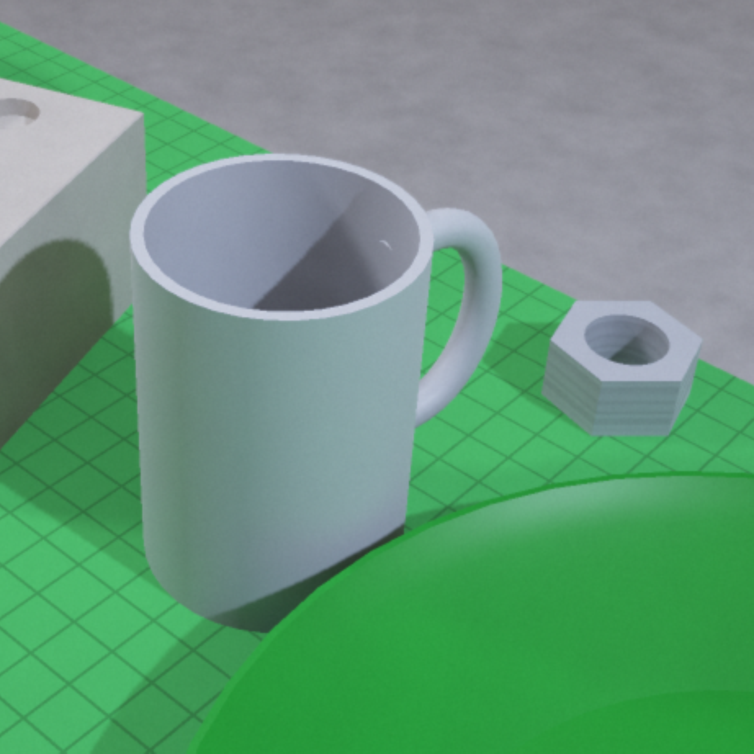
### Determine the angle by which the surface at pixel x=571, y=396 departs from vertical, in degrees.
0°

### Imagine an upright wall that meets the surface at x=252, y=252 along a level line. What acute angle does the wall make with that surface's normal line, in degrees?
90°

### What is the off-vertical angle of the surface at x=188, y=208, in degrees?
0°

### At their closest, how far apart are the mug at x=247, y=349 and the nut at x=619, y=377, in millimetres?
36 mm

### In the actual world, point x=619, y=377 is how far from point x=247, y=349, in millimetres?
146 mm

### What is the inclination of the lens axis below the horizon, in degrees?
38°

